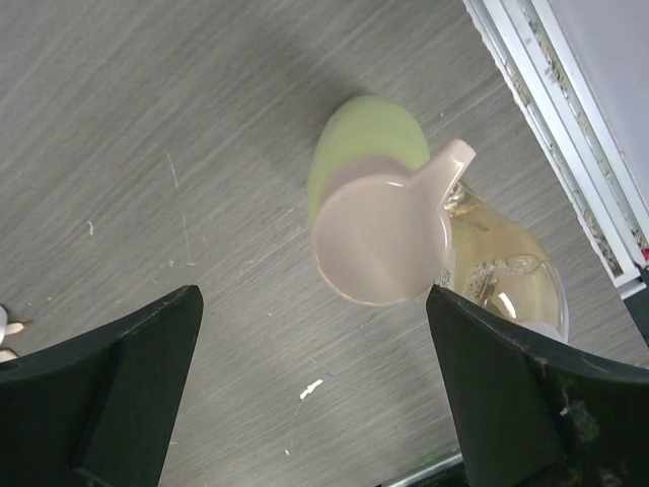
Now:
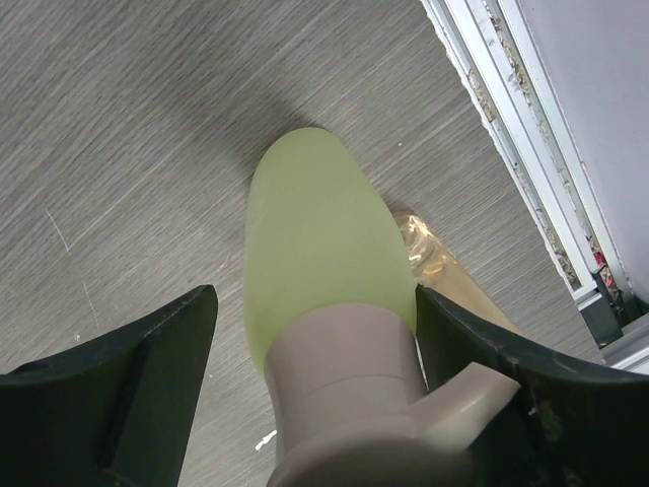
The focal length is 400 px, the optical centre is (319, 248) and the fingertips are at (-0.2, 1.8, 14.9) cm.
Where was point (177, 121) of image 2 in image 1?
[269, 87]
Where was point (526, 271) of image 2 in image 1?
[559, 244]
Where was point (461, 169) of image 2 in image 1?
[496, 140]
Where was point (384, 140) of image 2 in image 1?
[429, 110]
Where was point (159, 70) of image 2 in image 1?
[261, 48]
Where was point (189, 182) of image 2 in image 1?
[272, 136]
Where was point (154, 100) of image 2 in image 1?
[255, 71]
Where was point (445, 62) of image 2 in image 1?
[481, 47]
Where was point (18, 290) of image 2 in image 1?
[136, 217]
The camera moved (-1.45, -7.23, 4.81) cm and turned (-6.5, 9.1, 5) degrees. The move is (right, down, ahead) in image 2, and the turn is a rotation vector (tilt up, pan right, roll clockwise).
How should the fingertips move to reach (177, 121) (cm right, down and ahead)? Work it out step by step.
Match in image 1: (269, 87)
Lens distortion: small
Without the rotation = (269, 87) rotated by (6.5, -9.1, -5) degrees = (180, 33)
Shift in y = 33 − 121 = -88 px
Pixels from centre = 33 − 248 = -215 px
Depth = (focal length × move down − pixels from centre × move ahead) / shift = (400 × (-7.23) − (-215) × 4.81) / (-88) = (-2892 − (-1034.15)) / (-88) = -1857.85 / (-88) = 21.1 cm
Right of the camera = (x − centre x) × depth / focal length = (177 − 319) × 21.1 / 400 = -7.5 cm
Down from the camera = (y − centre y) × depth / focal length = (121 − 248) × 21.1 / 400 = -6.7 cm
From the fingertips = (right, down, depth) − fingertips = (-7.5, -6.7, 21.1) − (-0.2, 1.8, 14.9) = (-7.3, -8.5, 6.2) cm
Would the fingertips close on that exact spot? no
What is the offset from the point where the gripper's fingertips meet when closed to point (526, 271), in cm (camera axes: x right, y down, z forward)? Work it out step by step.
Match in image 1: (559, 244)
Lens distortion: small
Without the rotation = (559, 244) rotated by (6.5, -9.1, -5) degrees = (478, 183)
Shift in y = 183 − 271 = -88 px
Pixels from centre = 183 − 248 = -65 px
Depth = (focal length × move down − pixels from centre × move ahead) / shift = (400 × (-7.23) − (-65) × 4.81) / (-88) = (-2892 − (-312.65)) / (-88) = -2579.35 / (-88) = 29.3 cm
Right of the camera ≈ 15.4 cm
Down from the camera ≈ 1.7 cm
From the fingertips = (right, down, depth) − fingertips = (15.4, 1.7, 29.3) − (-0.2, 1.8, 14.9) = (15.6, -0.1, 14.4) cm
Would the fingertips close on that exact spot? no
